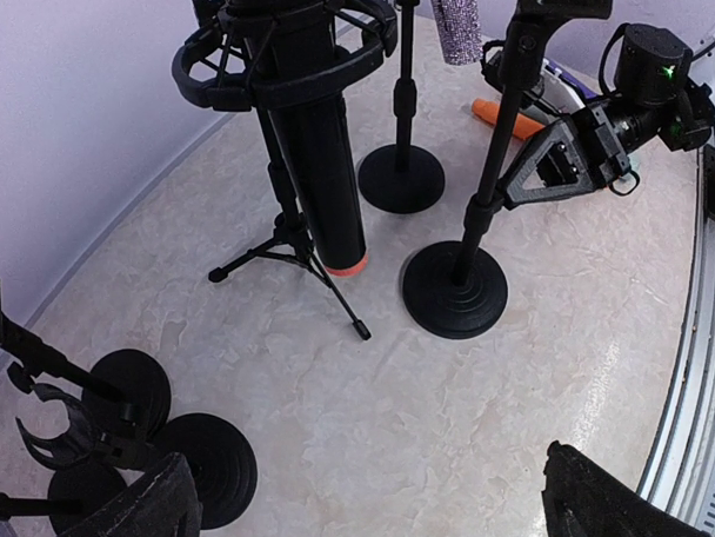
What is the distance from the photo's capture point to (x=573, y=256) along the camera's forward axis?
0.45 metres

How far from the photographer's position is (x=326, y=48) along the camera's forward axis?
14.9 cm

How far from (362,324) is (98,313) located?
12.81 inches

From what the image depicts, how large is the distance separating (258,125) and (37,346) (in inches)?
17.83

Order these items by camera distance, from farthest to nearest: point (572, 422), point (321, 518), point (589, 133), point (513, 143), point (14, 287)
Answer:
point (513, 143)
point (14, 287)
point (572, 422)
point (321, 518)
point (589, 133)

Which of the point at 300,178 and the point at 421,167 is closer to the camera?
the point at 300,178

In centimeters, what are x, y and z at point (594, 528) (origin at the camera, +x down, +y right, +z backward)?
(5.5, 5.0, -6.6)

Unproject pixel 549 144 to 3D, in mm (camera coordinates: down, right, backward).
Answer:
(-95, 147, -286)

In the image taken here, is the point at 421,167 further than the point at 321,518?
Yes

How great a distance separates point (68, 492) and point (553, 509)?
1.500 feet

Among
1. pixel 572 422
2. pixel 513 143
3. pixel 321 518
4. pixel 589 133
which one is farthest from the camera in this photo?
pixel 513 143

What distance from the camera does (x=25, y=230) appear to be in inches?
16.01

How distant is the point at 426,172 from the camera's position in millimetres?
507

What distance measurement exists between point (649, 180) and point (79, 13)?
795 millimetres

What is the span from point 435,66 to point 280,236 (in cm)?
46.4

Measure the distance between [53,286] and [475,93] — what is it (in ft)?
2.30

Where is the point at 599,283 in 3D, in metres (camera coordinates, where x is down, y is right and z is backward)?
(0.017, 0.283, -0.431)

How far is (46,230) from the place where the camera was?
0.44 metres

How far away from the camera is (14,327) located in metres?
0.23

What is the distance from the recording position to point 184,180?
0.54 metres

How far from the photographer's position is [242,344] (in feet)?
1.37

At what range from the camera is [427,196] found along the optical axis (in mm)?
493

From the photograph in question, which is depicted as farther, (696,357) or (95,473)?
(696,357)
